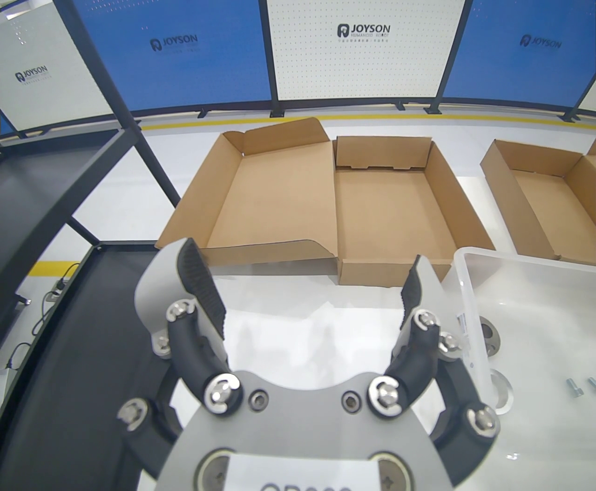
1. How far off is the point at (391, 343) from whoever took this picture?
28.3 cm
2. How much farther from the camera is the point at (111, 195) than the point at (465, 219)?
95.6 cm
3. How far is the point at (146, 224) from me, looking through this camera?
114.7 cm
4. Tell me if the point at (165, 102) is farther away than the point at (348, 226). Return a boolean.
true
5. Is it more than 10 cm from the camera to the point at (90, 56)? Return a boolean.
true
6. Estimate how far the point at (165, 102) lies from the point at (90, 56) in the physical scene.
180.8 cm
